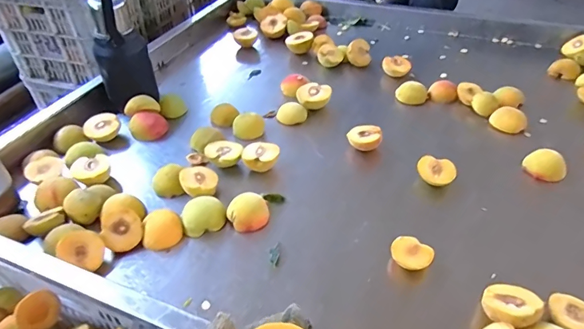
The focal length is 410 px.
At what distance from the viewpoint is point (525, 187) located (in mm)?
671

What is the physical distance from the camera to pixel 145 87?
905 millimetres

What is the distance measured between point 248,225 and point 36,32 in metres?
1.000

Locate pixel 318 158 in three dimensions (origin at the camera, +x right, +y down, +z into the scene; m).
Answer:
(0.048, -0.011, 0.758)

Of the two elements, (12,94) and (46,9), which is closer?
(46,9)

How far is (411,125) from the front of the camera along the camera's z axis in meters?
0.790

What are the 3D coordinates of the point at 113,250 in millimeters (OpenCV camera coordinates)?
(-256, 123, 594)

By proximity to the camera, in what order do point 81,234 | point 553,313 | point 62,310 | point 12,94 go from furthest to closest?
point 12,94, point 62,310, point 81,234, point 553,313

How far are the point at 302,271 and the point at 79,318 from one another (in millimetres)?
474

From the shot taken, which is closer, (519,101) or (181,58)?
(519,101)

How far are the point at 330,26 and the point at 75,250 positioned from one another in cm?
91.8

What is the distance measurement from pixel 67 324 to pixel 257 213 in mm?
453

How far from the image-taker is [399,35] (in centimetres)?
113.9

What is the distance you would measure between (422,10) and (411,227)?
0.776 meters

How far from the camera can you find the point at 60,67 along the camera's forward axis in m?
1.277

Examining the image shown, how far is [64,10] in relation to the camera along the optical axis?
1115 mm

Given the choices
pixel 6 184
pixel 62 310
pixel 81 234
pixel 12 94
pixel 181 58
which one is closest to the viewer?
pixel 81 234

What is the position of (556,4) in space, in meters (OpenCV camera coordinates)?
(1.466, -0.883, 2.296)

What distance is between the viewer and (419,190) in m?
0.681

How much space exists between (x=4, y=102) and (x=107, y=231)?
54.59 inches

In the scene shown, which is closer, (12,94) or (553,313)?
(553,313)

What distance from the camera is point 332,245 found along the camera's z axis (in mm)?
599

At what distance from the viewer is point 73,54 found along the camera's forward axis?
1.201 m
